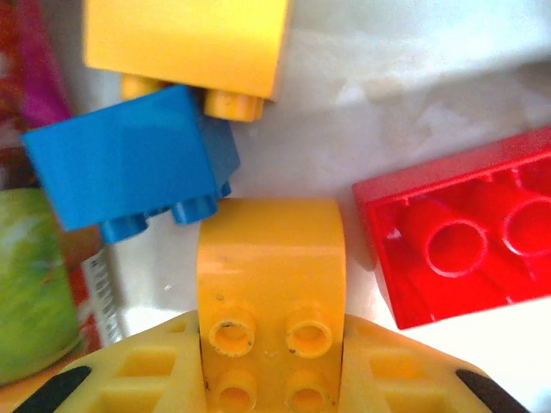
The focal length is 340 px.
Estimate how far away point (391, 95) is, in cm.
8.3
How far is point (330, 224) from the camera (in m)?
0.07
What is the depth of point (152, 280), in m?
0.10
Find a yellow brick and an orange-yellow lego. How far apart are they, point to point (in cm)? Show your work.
Yellow brick: pixel (272, 280), depth ~ 7.0 cm
Orange-yellow lego: pixel (219, 46), depth ~ 5.4 cm
Offset in the image plane ~ 4.2 cm
Depth offset = 7.0 - 5.4 = 1.6 cm
Distance = sqrt(offset in the image plane**2 + depth offset**2) = sqrt(4.2**2 + 1.6**2) = 4.5 cm
